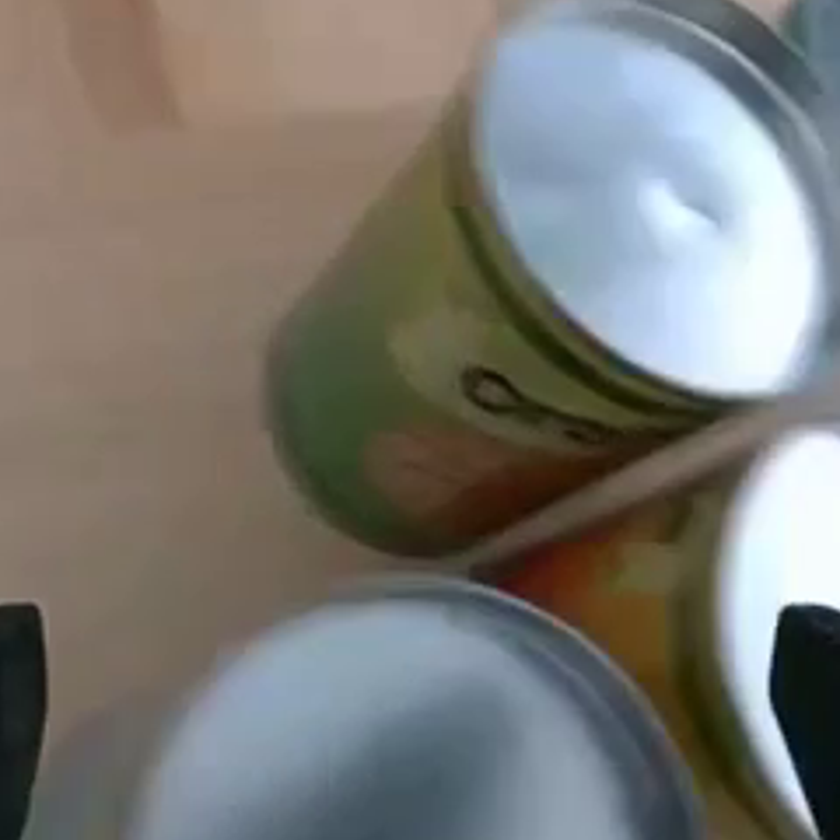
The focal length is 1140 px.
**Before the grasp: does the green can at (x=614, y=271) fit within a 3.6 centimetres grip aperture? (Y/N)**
N

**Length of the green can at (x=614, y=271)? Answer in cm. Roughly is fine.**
around 11 centimetres

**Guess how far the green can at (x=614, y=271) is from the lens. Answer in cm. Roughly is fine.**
around 15 centimetres

